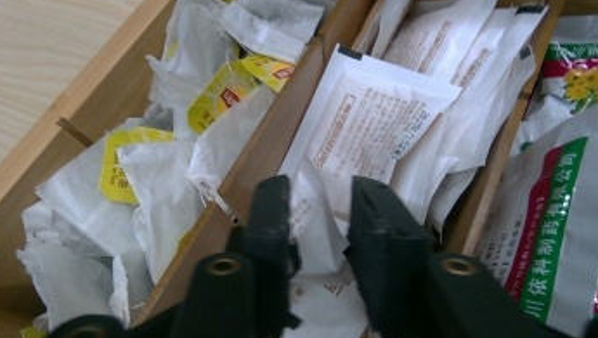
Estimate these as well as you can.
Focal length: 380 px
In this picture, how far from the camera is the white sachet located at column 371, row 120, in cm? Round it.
14

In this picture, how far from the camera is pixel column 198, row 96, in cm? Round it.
14

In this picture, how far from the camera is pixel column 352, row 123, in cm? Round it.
14

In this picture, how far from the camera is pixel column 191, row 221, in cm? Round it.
13

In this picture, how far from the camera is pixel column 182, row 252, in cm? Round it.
11

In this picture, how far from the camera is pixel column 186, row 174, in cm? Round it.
14

